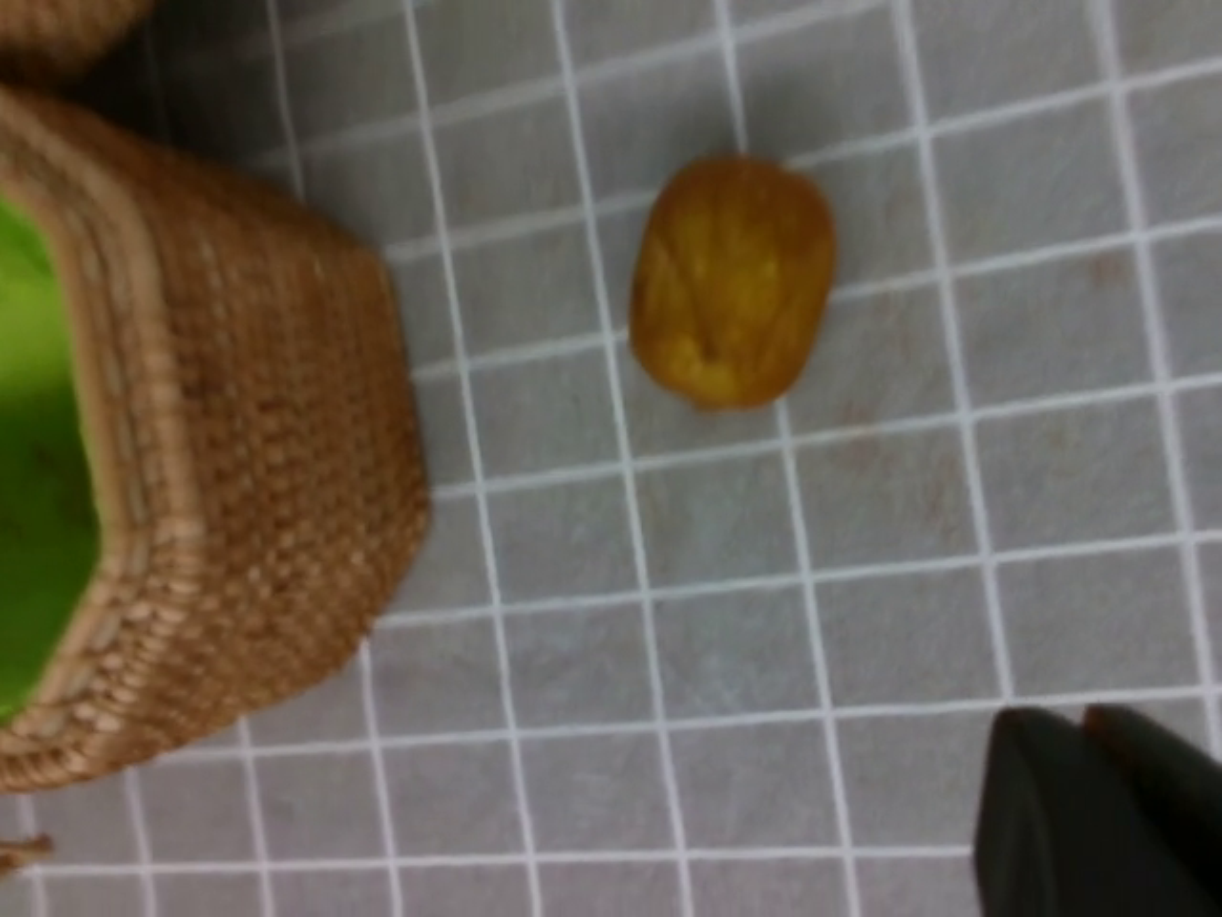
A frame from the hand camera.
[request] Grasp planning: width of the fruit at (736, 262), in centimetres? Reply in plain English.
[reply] The width across the fruit at (736, 262) works out to 5.0 centimetres.
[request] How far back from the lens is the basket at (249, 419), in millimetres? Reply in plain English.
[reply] The camera is separated from the basket at (249, 419) by 277 millimetres.
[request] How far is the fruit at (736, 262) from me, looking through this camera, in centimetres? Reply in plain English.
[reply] The camera is separated from the fruit at (736, 262) by 29.0 centimetres.
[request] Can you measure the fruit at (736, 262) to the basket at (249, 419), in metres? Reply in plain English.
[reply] Measured in 3D, the distance from the fruit at (736, 262) to the basket at (249, 419) is 0.126 metres.
